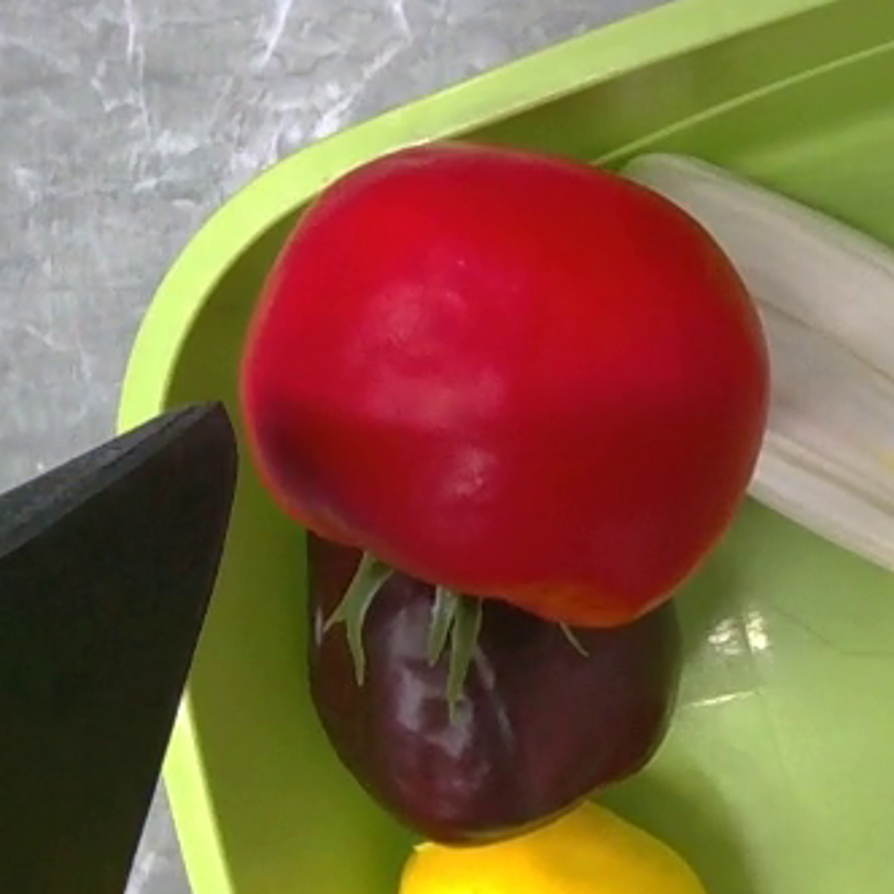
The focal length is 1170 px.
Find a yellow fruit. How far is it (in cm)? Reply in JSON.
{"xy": [582, 879], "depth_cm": 23.4}
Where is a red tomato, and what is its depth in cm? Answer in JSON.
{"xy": [504, 372], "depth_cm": 14.9}
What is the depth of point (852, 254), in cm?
22.1
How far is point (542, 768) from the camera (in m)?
0.21
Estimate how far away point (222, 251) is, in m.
0.20
